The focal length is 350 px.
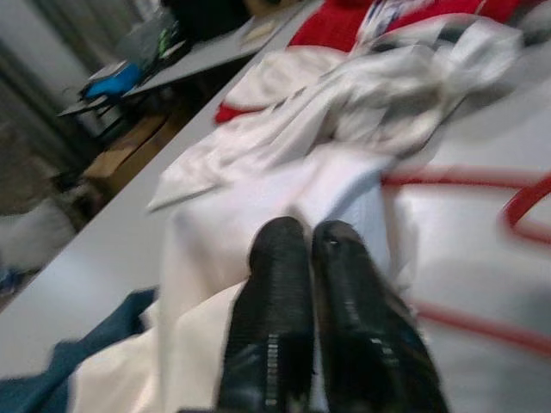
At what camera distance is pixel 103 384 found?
209mm

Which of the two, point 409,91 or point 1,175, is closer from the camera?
point 409,91

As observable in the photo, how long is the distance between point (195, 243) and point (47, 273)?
601 mm

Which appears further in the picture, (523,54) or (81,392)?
(523,54)

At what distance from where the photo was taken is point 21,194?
1145mm

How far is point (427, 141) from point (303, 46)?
352 mm

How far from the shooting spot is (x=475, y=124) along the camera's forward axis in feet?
1.227

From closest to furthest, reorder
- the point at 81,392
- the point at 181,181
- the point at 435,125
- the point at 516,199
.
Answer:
the point at 516,199 < the point at 81,392 < the point at 435,125 < the point at 181,181

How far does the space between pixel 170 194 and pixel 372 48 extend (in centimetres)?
36.5

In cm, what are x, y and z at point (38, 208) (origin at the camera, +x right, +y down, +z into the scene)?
(-76.5, -0.1, 111.2)

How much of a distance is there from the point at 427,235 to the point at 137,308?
254mm

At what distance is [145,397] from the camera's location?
8.29 inches

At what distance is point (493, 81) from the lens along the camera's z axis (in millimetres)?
366

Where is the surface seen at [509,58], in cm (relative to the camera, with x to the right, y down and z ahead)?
(24.1, -15.7, 35.7)

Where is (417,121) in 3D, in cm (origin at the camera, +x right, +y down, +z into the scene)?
(16.0, -9.9, 39.6)

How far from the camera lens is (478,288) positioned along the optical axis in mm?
254

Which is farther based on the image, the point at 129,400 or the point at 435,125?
the point at 435,125

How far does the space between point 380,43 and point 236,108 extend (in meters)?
0.330

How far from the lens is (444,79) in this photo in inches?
14.54

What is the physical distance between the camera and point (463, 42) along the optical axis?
1.214 ft

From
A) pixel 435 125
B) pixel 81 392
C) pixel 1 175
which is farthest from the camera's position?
pixel 1 175

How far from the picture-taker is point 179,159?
2.014 feet

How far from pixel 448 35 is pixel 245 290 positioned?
1.408 ft
